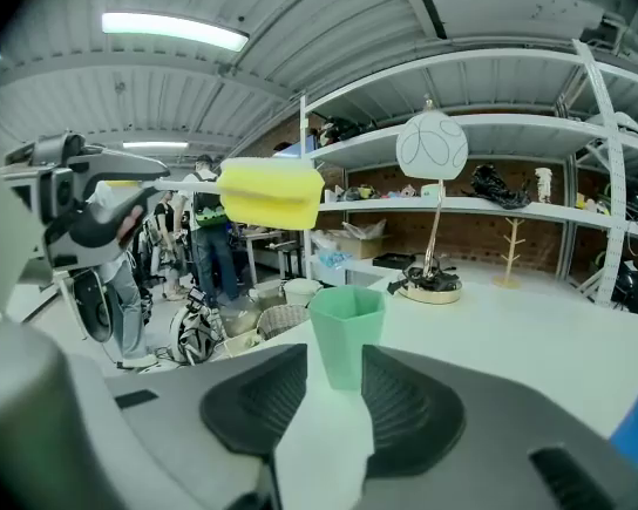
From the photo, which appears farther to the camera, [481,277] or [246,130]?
[246,130]

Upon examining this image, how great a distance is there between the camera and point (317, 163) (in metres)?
1.539

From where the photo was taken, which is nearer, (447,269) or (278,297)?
(447,269)

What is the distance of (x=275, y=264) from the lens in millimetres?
3000

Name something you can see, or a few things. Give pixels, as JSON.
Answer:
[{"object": "green cup", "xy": [346, 324]}]

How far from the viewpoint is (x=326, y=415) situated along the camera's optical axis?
131 millimetres

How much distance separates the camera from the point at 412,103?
1.071m

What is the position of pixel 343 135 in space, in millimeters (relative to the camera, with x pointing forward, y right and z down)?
(1051, 146, -801)

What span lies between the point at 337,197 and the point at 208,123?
136.47 inches

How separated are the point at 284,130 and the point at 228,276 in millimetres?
2337

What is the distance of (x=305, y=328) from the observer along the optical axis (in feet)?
0.896

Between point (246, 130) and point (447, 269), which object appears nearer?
point (447, 269)

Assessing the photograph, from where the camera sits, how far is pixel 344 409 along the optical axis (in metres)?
0.134

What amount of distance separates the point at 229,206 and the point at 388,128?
1.110 m

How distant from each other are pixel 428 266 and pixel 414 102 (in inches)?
61.50

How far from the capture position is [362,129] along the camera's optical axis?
39.84 inches

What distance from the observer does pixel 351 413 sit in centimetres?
13.0

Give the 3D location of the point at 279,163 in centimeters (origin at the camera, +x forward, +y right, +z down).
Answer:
(13.9, -3.4, -7.6)
